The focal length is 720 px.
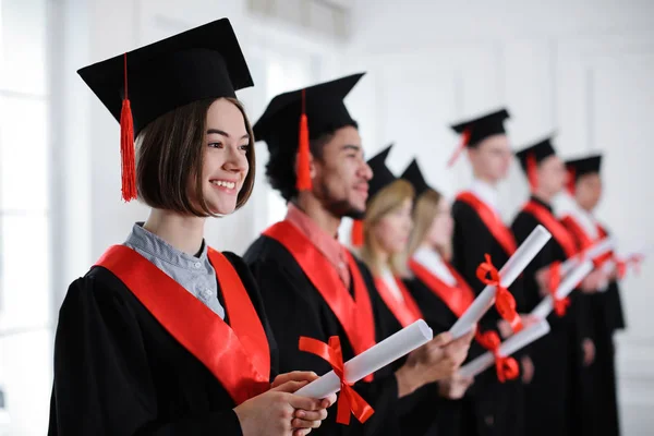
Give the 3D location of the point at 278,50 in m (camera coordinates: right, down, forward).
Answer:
(-0.32, -1.10, 4.73)

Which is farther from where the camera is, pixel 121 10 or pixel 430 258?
pixel 430 258

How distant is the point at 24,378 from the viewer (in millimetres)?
2516

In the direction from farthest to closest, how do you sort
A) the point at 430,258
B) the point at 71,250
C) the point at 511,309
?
the point at 430,258, the point at 71,250, the point at 511,309

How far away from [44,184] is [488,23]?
13.4 feet

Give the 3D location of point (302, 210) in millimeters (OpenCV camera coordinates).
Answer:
(-77, -22, 2254)

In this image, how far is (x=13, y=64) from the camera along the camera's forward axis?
8.13 feet

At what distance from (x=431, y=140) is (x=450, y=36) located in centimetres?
84

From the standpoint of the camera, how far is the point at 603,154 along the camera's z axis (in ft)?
18.5

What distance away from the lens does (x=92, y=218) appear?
256cm

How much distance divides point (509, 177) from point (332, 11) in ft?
6.26

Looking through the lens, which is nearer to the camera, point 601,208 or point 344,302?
point 344,302

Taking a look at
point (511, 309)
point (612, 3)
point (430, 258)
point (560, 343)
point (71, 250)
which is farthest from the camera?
point (612, 3)

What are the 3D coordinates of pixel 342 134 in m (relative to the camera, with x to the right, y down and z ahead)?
(0.05, -0.26, 2.25)

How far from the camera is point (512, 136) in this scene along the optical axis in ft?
18.7

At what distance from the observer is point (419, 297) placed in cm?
305

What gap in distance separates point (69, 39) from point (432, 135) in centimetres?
376

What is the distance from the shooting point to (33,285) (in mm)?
2594

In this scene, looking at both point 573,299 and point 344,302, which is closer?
point 344,302

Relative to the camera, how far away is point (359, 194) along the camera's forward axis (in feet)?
7.31

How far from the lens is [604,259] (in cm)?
460

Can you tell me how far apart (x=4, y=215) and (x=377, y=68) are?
158 inches

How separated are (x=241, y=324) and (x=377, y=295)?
101cm
